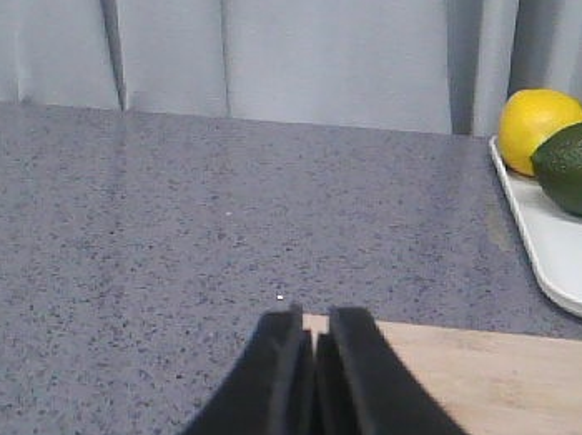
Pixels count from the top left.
**Question:** Camera distance of the surface at (248, 234), in meters? Digits only.
**Answer:** 0.504

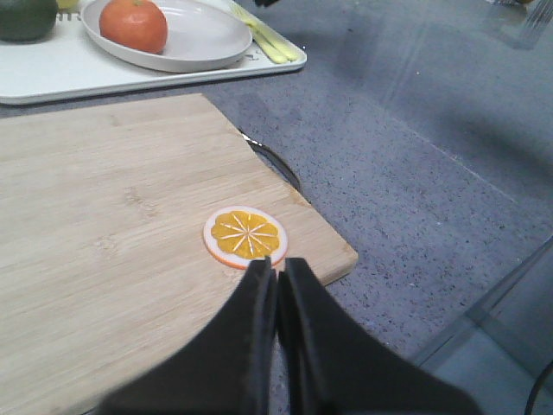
**Question:** Camera distance of the surface at (51, 379), in meters? Digits only.
**Answer:** 0.207

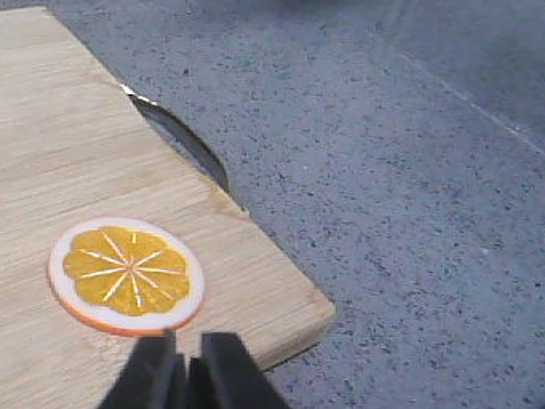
**Question:** Camera distance of the surface at (10, 379), in meters? Digits only.
**Answer:** 0.249

